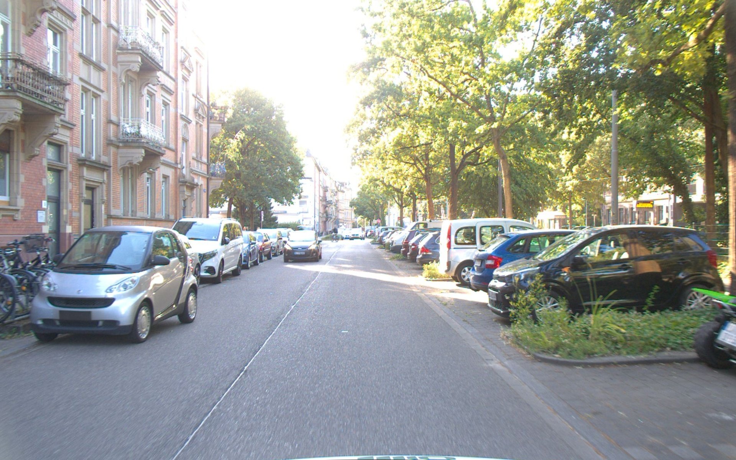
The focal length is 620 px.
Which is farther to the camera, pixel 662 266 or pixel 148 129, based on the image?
pixel 148 129

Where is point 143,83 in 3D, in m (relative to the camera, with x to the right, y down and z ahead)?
(-10.33, -6.12, 27.81)

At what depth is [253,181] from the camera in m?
58.9

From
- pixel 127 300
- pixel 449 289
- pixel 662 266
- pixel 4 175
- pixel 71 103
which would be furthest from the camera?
pixel 71 103

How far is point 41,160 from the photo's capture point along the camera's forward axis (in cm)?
1936

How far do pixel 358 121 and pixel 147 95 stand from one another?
1072 centimetres

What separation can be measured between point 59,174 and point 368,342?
55.0ft

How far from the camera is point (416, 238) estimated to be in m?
25.3

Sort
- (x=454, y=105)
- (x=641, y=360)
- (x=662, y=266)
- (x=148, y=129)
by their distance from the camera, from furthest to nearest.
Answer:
(x=148, y=129) → (x=454, y=105) → (x=662, y=266) → (x=641, y=360)

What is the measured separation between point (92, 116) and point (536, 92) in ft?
53.2

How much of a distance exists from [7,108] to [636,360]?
16328mm

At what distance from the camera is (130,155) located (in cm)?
2538

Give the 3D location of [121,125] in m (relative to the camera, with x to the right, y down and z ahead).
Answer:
(-10.38, -3.96, 25.44)

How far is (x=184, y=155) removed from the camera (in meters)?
35.8

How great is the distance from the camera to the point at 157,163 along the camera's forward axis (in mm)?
27776

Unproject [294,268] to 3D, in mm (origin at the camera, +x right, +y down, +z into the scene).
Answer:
(-3214, 1624, 25149)

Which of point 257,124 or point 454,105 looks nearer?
point 454,105

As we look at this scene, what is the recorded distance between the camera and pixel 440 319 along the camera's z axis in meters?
10.7

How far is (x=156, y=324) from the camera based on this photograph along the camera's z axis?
29.7ft

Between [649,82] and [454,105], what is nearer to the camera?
[649,82]

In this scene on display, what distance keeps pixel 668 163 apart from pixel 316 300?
17.5 m

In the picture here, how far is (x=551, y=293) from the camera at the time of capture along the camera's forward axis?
9.46 meters

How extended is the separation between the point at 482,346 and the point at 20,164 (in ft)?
51.9
